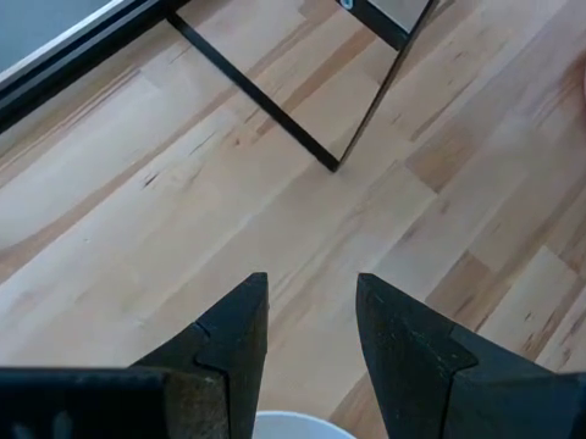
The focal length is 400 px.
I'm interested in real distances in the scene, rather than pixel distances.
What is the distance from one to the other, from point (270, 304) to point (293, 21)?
0.831 feet

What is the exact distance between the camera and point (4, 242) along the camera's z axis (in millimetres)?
273

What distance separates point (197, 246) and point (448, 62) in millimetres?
281

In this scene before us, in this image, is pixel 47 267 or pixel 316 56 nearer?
pixel 47 267

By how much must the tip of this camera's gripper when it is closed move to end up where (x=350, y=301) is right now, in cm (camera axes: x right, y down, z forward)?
(3.6, 4.1, 18.2)

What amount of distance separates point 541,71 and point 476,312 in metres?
0.243

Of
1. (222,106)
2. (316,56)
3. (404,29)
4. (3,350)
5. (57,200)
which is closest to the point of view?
(404,29)

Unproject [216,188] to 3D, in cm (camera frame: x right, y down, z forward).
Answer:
(-5.9, -2.4, 30.4)

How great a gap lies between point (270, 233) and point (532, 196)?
224 mm

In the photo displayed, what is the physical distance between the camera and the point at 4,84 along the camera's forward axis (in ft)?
0.943

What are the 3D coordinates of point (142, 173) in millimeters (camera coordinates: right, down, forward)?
(-116, -35, 300)

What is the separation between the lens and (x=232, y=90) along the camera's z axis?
1.085 feet

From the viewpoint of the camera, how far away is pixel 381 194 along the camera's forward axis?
32.0 centimetres

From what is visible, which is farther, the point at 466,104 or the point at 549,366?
the point at 466,104

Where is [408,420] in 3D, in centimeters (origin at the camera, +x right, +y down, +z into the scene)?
(2.2, 3.8, 7.5)

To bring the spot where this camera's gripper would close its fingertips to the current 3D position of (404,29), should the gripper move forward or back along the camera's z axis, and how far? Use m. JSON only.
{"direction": "forward", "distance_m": 0.071}

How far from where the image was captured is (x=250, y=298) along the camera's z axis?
8.7 cm

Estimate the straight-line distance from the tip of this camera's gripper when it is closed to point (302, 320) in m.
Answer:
0.182

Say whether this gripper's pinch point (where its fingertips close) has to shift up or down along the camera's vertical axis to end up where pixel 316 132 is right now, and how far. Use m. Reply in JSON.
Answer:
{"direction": "up", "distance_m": 0.092}

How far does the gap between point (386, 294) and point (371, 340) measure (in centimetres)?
1.2

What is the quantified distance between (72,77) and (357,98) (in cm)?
23.5

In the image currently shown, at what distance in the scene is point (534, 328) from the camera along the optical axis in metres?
0.303

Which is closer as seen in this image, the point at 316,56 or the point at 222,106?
the point at 222,106

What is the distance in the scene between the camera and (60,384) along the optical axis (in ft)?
0.113

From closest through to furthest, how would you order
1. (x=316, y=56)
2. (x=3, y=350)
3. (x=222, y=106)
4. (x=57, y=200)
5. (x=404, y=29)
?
(x=404, y=29)
(x=3, y=350)
(x=57, y=200)
(x=222, y=106)
(x=316, y=56)

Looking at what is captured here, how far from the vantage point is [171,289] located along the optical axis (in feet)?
0.913

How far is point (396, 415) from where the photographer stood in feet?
0.264
